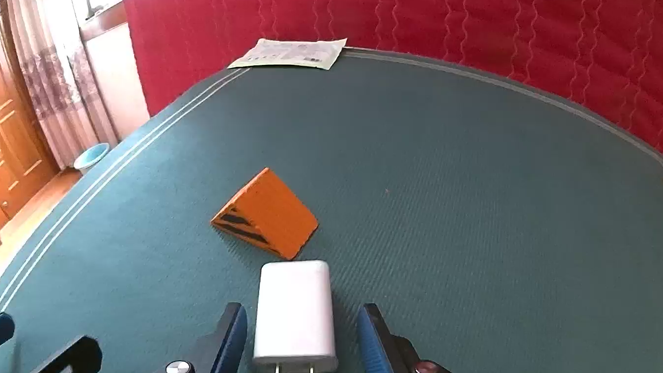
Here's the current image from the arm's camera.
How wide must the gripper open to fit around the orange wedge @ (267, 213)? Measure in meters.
Probably around 0.044 meters.
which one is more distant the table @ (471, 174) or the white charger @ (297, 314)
I'd go with the table.
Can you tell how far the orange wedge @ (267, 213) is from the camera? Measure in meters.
I'd say 0.154 meters.
